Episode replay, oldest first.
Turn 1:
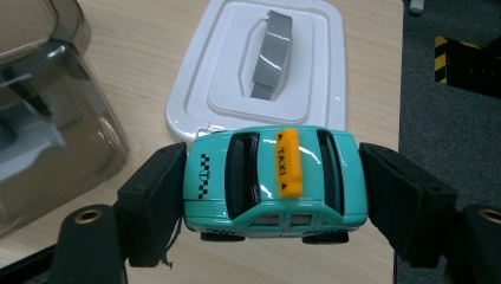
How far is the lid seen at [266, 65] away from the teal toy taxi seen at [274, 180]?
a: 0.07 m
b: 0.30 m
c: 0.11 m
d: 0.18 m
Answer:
d: 0.18 m
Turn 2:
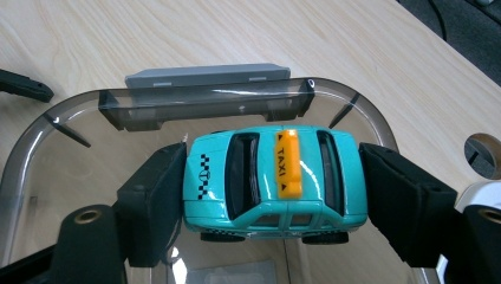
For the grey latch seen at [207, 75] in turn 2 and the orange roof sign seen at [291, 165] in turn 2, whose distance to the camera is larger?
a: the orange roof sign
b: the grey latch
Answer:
b: the grey latch
